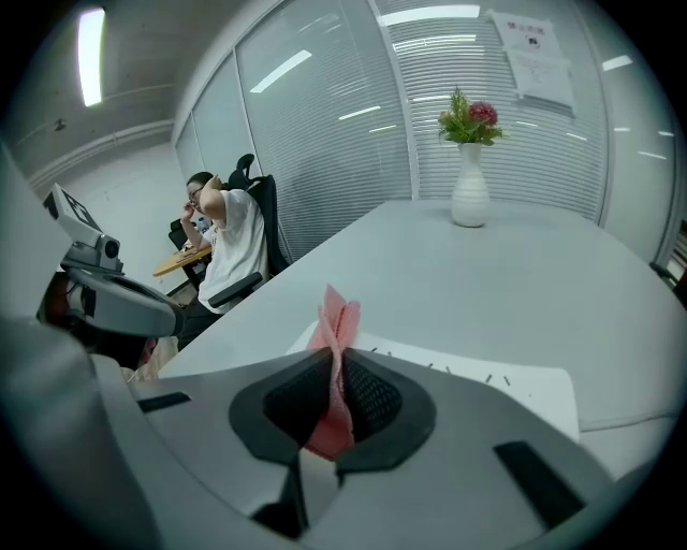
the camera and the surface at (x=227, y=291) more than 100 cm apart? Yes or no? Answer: no
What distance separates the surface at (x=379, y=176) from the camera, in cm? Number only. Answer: 80.1
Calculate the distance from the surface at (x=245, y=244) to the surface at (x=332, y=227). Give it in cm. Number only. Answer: 61.7
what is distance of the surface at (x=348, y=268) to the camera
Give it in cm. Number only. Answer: 28.7
